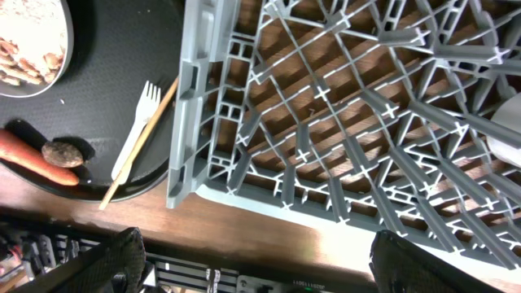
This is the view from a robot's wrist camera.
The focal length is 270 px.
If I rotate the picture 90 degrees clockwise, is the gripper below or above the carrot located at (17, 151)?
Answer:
below
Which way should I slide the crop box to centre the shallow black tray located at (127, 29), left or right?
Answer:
left
